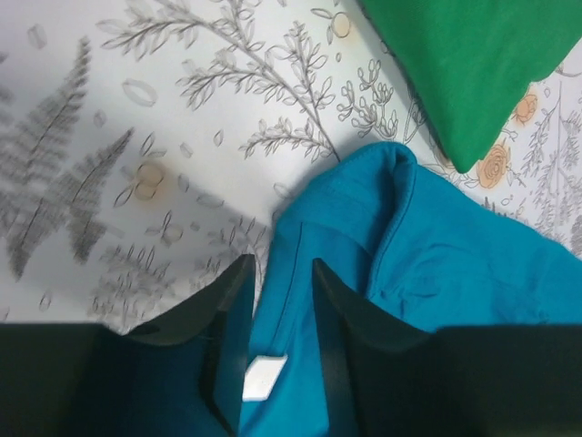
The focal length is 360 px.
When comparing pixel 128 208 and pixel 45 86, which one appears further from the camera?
pixel 128 208

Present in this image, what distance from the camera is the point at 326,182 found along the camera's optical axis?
0.507ft

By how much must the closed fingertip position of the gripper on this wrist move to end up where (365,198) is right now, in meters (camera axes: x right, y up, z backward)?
(0.039, 0.029, -0.017)

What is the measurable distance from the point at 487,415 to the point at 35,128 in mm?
127

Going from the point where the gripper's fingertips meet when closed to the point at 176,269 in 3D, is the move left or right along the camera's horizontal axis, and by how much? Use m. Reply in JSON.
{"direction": "left", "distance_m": 0.041}

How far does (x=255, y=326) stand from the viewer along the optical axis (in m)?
0.17

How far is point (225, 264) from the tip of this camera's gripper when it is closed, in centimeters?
2.3

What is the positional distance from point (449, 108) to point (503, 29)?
0.04 m

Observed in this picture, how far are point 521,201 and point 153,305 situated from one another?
0.24m

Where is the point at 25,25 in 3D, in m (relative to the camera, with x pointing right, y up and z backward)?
(-0.071, 0.054, -0.097)

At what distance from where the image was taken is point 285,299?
16.8cm

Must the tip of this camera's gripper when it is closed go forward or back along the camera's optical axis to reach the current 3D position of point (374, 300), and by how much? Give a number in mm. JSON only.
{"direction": "forward", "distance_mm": 43}

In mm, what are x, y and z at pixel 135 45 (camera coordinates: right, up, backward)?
(-47, 55, -111)

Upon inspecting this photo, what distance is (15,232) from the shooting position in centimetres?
11.2

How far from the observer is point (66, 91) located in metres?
0.11

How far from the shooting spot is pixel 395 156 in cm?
16.5

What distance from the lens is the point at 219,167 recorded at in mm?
137

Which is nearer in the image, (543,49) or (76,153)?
(76,153)

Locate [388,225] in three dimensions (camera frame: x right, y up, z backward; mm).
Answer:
(51, -2, -173)

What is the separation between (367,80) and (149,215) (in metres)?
0.11

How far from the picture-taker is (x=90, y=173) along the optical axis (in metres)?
0.12

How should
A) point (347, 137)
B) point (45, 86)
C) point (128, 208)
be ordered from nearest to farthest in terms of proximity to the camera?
point (45, 86) → point (128, 208) → point (347, 137)

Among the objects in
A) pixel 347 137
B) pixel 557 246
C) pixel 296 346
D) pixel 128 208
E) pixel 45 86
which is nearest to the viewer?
pixel 45 86

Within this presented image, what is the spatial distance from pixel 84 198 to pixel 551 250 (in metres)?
0.31

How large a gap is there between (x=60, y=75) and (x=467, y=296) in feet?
0.85

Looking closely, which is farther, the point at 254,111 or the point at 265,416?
the point at 265,416

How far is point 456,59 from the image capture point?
142 millimetres
